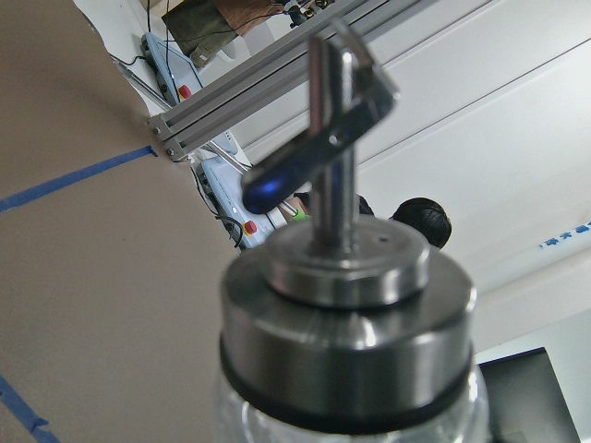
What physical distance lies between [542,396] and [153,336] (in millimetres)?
761

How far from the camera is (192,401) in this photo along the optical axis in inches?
15.68

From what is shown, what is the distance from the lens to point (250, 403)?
0.159 meters

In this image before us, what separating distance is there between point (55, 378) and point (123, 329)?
0.080 metres

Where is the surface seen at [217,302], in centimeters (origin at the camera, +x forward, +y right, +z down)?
(53.0, -9.8, 10.2)

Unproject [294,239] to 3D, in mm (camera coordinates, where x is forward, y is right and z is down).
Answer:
(175, -1, 8)

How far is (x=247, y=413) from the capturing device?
16.2 cm

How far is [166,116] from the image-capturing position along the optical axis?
56.5cm

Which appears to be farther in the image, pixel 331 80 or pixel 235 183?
pixel 235 183

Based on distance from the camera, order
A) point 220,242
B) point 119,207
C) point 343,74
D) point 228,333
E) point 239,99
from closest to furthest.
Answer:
1. point 343,74
2. point 228,333
3. point 119,207
4. point 239,99
5. point 220,242

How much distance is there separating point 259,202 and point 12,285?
0.234 meters

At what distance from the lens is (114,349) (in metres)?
0.345

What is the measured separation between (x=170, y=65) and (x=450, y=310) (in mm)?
979

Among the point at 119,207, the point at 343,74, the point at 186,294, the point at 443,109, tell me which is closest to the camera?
the point at 343,74

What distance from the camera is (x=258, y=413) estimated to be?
158mm

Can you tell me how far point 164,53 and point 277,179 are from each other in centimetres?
96.7

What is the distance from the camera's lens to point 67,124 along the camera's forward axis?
42.8 centimetres

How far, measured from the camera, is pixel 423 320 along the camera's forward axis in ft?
0.487

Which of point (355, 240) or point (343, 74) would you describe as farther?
point (355, 240)

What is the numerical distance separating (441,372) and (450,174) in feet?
8.177

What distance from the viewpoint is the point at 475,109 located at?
2.348 meters

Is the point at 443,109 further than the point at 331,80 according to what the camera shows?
Yes

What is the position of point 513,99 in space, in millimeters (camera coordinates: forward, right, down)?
(2317, 1180, -657)
